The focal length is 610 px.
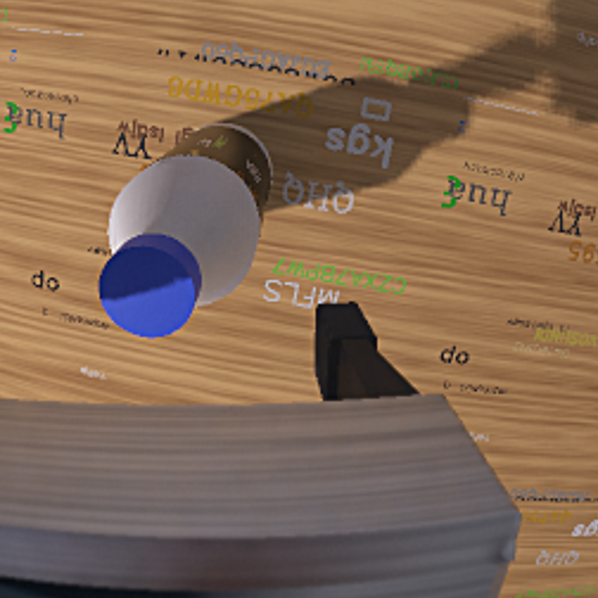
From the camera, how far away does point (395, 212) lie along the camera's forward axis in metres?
0.357

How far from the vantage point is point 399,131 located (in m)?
0.338

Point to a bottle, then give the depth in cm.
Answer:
[191, 217], 20.1 cm

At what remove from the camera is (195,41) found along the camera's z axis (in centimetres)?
31.8

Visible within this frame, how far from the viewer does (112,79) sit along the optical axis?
326 mm

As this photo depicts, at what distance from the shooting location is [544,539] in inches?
18.40
